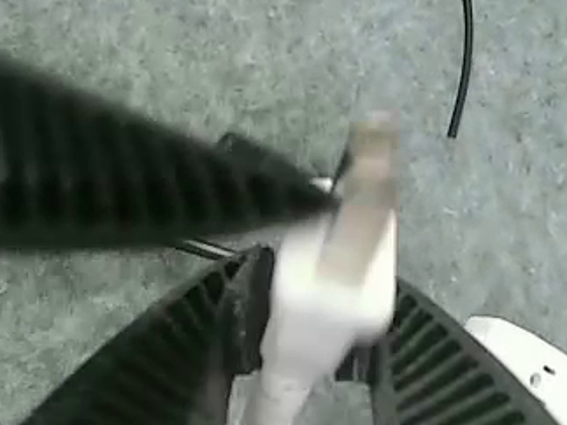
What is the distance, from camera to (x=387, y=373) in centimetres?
10.2

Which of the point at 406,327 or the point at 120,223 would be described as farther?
the point at 406,327

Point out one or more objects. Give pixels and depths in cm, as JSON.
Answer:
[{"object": "white two-prong plug", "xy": [330, 257], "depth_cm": 10.0}]

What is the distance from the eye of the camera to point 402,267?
29.2 cm

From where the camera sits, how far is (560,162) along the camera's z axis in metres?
0.317

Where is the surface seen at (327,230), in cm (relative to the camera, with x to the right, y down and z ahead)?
(0.6, 0.2, 10.1)

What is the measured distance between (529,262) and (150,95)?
159 millimetres

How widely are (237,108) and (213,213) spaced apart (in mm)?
190

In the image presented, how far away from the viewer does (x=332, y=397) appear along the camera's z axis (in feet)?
0.919

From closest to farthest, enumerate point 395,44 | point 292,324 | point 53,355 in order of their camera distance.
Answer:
point 292,324 < point 53,355 < point 395,44

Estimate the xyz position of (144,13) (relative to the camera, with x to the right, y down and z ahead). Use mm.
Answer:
(-47, -68, 271)

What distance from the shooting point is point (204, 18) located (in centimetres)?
27.7

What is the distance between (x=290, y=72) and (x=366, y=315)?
0.642 feet

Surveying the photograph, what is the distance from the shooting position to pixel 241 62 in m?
0.280

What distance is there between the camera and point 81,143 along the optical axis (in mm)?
84

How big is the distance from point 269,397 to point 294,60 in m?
0.187

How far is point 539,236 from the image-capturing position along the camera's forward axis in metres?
0.311

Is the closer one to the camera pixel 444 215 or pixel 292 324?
pixel 292 324
